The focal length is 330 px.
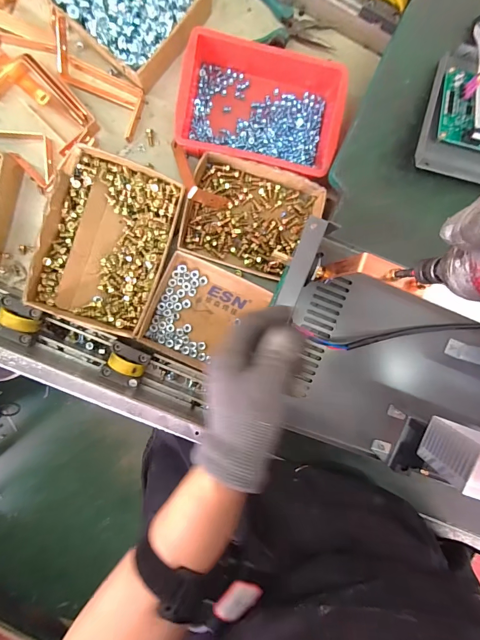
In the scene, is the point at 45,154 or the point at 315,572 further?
the point at 45,154

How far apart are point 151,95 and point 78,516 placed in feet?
4.827

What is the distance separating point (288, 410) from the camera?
0.413 m

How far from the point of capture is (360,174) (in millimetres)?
394

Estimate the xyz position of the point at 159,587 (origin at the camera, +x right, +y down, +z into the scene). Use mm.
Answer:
(-56, 187, 230)

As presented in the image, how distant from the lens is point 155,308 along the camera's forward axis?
1.514 feet

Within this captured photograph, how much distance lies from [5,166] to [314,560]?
21.82 inches

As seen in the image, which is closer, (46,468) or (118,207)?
(118,207)

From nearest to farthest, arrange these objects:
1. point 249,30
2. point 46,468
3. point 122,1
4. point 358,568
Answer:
point 358,568
point 122,1
point 249,30
point 46,468

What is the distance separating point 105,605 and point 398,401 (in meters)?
0.364

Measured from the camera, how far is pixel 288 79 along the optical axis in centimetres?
44.2

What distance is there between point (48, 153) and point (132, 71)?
153 millimetres

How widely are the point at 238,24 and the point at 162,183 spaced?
0.246 metres

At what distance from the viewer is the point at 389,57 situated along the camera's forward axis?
15.10 inches

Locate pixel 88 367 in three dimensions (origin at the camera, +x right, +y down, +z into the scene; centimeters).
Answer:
(-20.4, 6.4, 44.4)

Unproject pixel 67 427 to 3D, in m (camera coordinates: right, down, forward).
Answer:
(-0.667, 0.414, 1.269)

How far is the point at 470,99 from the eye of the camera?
1.187ft

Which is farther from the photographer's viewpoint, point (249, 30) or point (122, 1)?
point (249, 30)

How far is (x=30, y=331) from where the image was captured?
16.81 inches

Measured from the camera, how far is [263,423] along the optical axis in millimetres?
232

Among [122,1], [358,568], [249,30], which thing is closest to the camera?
[358,568]

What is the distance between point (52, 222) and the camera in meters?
0.424

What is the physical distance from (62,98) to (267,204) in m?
0.304
